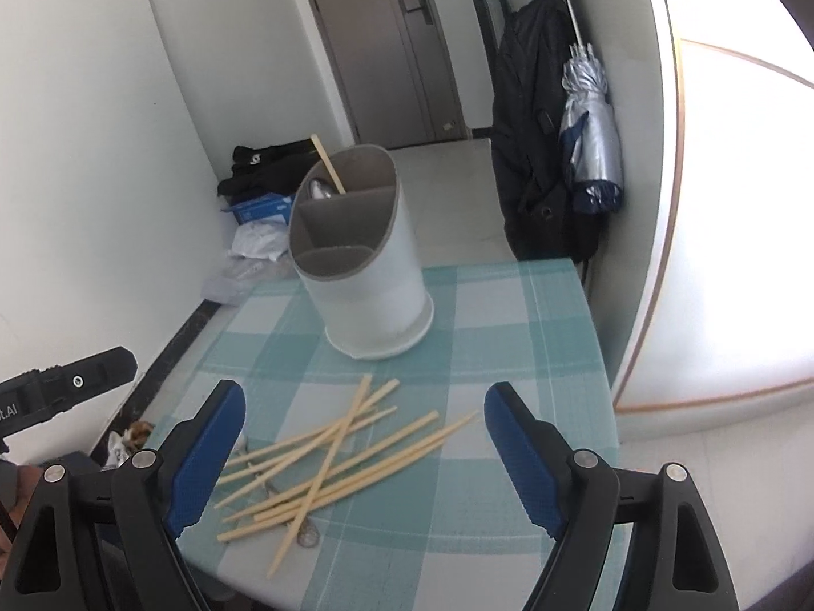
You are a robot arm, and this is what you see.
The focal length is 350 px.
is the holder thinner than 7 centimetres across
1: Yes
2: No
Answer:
2
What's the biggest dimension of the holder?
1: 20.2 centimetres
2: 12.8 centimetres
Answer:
1
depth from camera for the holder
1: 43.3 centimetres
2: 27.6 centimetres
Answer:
2
